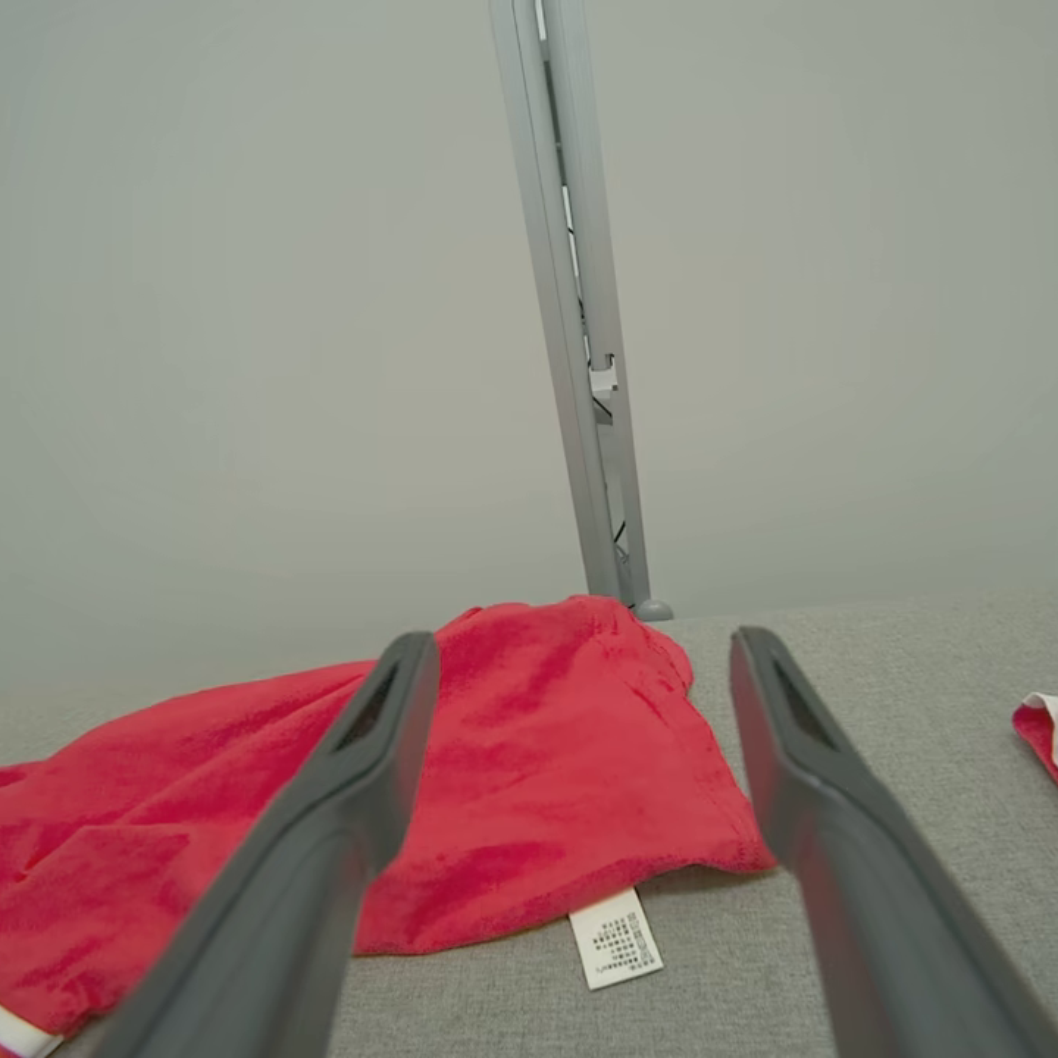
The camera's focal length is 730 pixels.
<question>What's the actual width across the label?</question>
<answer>1.0 inches</answer>
